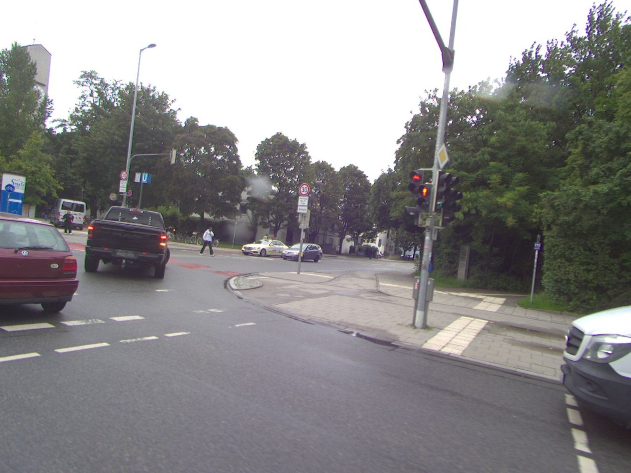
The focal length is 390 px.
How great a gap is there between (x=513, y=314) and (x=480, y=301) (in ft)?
8.23

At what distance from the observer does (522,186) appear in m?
20.3

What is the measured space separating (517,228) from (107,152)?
36860 mm

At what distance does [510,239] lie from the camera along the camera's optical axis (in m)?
23.0

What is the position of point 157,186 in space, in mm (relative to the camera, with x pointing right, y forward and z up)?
(-15853, 39669, 4873)

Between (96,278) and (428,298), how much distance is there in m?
8.23

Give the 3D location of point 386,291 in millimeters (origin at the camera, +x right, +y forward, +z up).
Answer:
(2726, 14795, -2031)

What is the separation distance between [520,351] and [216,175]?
3668 centimetres

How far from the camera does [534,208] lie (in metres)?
17.6

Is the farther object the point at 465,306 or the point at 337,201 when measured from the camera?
the point at 337,201

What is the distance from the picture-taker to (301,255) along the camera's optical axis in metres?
29.8

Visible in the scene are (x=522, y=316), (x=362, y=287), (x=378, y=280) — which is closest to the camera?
(x=522, y=316)

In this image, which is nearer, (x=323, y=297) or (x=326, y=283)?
(x=323, y=297)

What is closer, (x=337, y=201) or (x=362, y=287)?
(x=362, y=287)

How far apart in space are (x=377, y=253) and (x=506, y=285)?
51.6 m

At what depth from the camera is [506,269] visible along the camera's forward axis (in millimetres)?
20670

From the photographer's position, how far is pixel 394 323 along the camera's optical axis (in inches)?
346

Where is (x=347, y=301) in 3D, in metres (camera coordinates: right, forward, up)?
(0.93, 11.26, -1.81)

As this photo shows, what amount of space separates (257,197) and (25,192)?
66.6 ft

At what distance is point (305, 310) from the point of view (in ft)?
30.1

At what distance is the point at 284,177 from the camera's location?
140ft

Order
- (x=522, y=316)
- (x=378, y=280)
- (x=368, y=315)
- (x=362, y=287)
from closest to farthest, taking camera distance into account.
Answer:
(x=368, y=315) → (x=522, y=316) → (x=362, y=287) → (x=378, y=280)

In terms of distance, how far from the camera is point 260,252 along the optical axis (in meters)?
30.7
